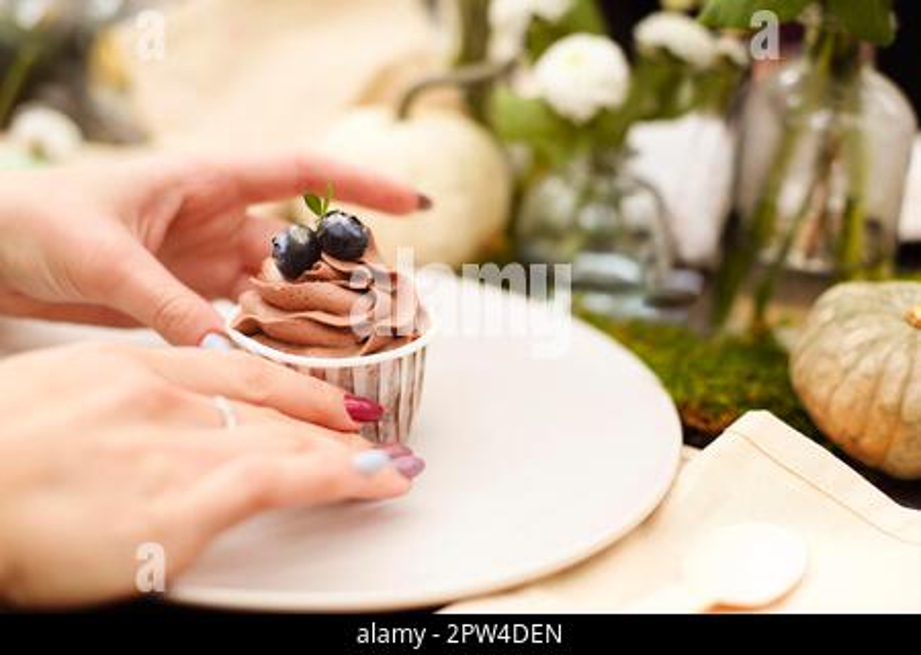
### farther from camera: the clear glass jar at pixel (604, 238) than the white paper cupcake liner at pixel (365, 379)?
yes

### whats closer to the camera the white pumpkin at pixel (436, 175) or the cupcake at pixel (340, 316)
the cupcake

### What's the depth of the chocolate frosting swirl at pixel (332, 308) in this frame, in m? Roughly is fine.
0.61 metres

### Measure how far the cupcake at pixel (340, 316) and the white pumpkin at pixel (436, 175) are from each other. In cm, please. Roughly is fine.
23 centimetres

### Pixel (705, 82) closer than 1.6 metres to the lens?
yes

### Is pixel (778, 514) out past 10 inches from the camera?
yes

